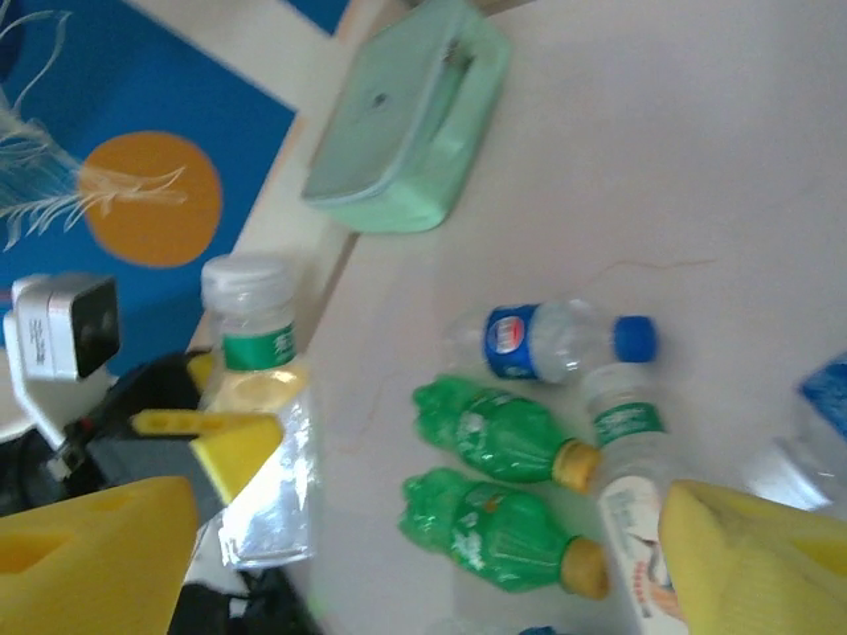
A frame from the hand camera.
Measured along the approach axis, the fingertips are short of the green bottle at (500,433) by 20.2 centimetres.
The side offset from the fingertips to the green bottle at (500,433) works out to 4.9 centimetres to the right.
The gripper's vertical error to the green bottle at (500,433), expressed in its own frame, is 14.9 centimetres down.
